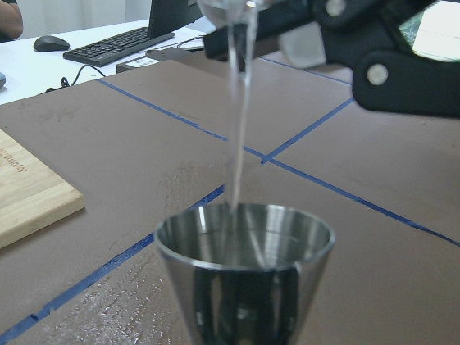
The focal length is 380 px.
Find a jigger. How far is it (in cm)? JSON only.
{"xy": [244, 283], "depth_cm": 9.0}
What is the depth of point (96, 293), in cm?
32.5
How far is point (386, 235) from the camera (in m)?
0.413
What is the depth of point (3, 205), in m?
0.388
